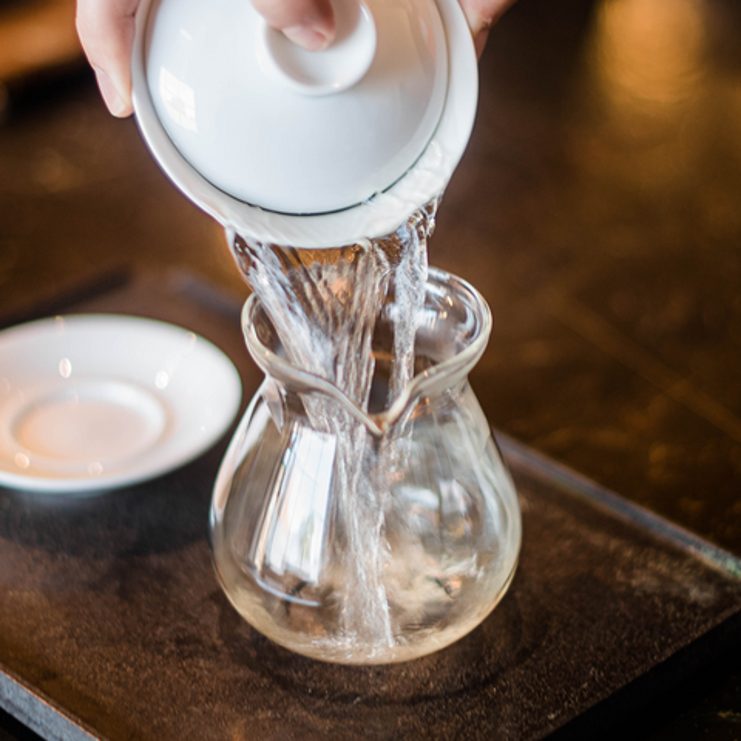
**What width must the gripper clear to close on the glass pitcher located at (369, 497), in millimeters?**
Roughly 83 millimeters

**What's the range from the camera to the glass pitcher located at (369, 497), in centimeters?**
Roughly 38 centimeters

